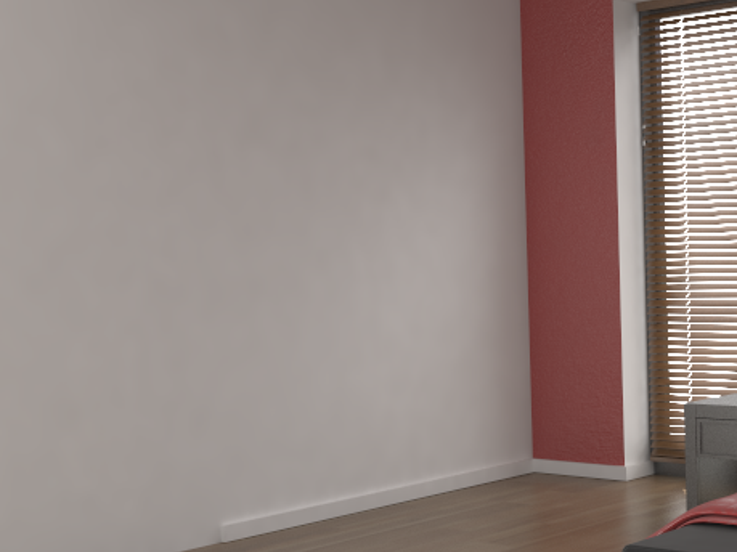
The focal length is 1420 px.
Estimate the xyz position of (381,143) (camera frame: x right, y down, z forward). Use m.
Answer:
(0.05, -0.54, 5.81)

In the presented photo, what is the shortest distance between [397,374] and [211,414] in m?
1.01

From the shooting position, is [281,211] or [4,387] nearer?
[4,387]

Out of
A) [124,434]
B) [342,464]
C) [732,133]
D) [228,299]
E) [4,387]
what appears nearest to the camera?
[4,387]

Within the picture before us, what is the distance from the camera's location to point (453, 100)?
616cm

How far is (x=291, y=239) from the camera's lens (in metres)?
5.44

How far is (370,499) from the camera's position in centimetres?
571

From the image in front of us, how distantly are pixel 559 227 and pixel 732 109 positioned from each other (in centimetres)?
92

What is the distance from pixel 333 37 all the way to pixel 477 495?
6.51 feet

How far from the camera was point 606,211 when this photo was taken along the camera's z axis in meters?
6.23

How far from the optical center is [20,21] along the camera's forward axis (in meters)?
4.58

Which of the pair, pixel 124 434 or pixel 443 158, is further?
pixel 443 158

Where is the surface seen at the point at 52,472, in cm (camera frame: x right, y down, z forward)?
(-102, 64, 463)

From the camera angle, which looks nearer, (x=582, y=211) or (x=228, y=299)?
(x=228, y=299)

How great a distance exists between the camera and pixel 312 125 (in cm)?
553

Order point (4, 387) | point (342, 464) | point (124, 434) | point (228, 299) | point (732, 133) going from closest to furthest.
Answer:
1. point (4, 387)
2. point (124, 434)
3. point (228, 299)
4. point (342, 464)
5. point (732, 133)

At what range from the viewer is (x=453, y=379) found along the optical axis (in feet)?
20.1

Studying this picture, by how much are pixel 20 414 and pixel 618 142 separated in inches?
116

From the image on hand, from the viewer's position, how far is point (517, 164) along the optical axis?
6.49 metres

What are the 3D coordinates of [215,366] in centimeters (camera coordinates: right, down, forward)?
(-55, 33, 515)

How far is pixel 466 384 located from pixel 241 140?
162 cm

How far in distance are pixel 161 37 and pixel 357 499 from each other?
196 centimetres

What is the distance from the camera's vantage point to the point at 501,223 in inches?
252
